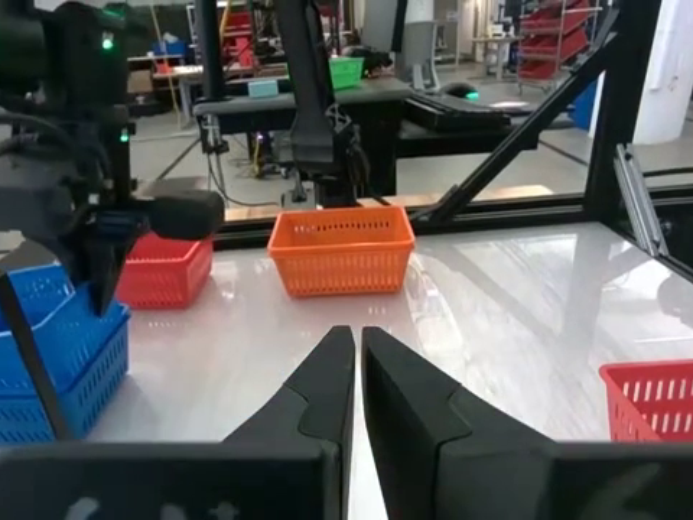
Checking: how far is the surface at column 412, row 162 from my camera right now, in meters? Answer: 1.038 m.
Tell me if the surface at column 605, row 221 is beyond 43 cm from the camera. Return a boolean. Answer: True
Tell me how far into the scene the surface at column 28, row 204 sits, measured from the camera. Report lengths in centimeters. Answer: 24.4 cm.
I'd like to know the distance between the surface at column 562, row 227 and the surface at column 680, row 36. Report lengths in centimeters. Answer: 363.3 cm.
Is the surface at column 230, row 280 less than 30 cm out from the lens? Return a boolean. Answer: False
